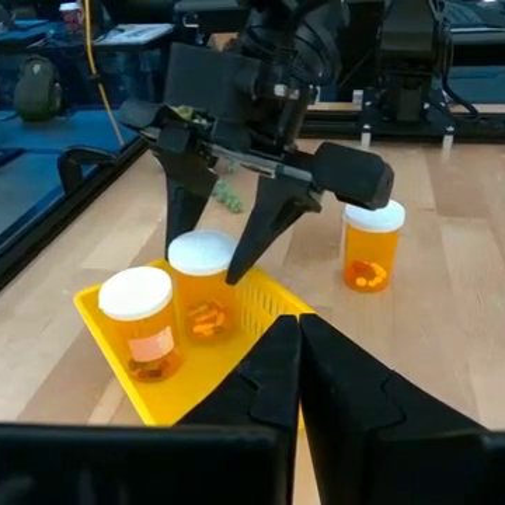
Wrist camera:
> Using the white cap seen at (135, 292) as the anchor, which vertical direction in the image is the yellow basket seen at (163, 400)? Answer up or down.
down
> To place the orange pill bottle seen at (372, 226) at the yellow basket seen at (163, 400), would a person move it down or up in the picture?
down
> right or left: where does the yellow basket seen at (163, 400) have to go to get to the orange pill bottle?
right
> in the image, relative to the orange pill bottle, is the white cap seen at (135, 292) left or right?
left
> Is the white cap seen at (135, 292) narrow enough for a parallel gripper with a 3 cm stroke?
no
